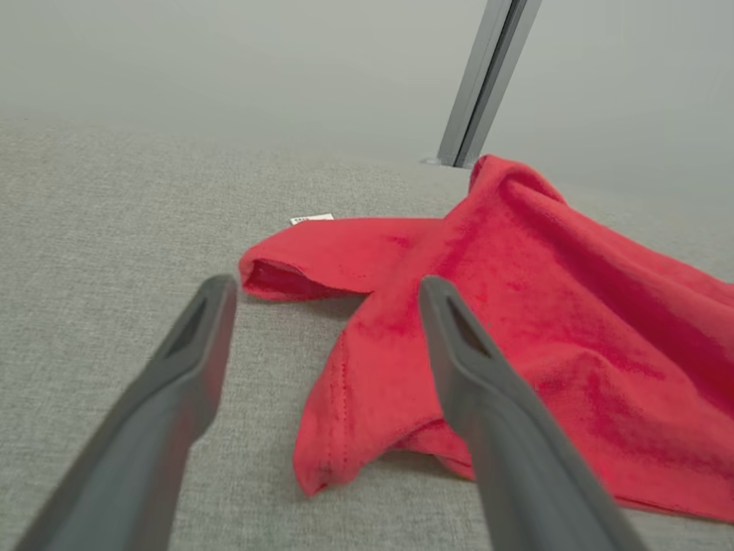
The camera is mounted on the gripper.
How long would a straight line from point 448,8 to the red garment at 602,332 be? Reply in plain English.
The red garment at 602,332 lies at a distance from point 448,8 of about 20.3 inches.
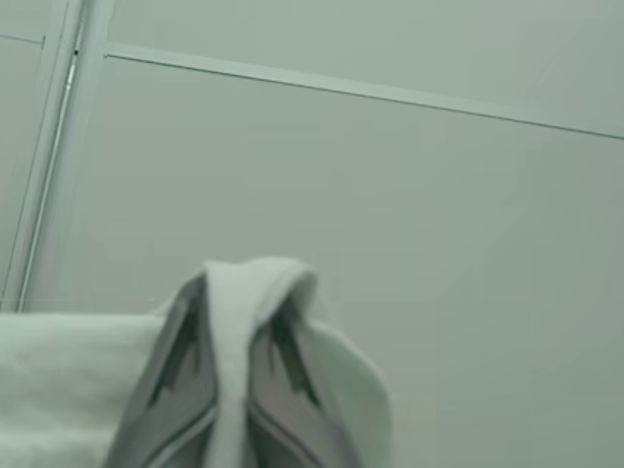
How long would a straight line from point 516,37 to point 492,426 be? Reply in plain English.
Point 492,426 lies at a distance from point 516,37 of about 19.9 inches.
